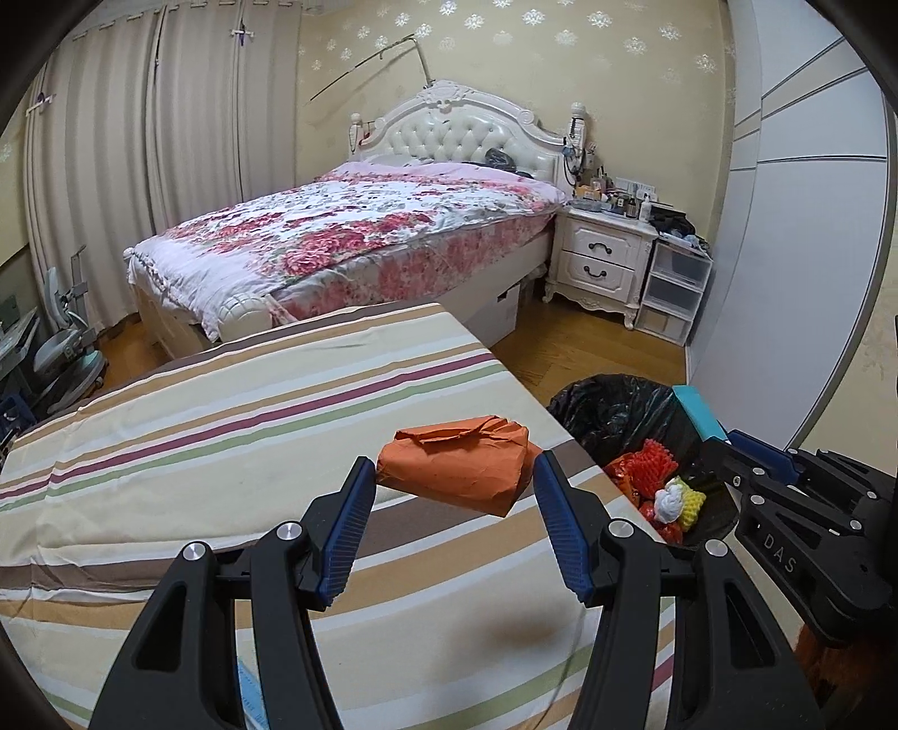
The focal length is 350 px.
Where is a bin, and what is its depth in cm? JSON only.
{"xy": [606, 405], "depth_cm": 43.4}
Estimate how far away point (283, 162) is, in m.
2.372
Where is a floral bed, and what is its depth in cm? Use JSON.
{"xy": [365, 236], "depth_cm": 72.7}
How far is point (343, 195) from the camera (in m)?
1.337
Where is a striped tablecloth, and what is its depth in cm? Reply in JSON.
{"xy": [225, 421], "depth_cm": 26.0}
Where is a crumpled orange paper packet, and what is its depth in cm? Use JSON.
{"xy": [455, 466], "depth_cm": 11.1}
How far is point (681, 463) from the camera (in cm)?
39.5
